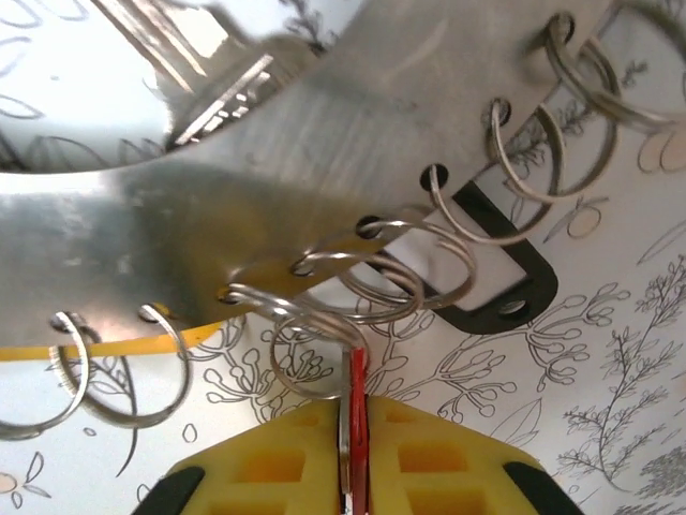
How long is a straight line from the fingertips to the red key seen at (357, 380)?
The Euclidean distance from the gripper fingertips to the red key seen at (357, 380) is 19 millimeters.
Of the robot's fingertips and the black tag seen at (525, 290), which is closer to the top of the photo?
The black tag seen at (525, 290) is nearer the top of the photo than the robot's fingertips.
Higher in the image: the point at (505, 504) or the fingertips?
In the image, the fingertips appear higher than the point at (505, 504).
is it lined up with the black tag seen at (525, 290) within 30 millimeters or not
no
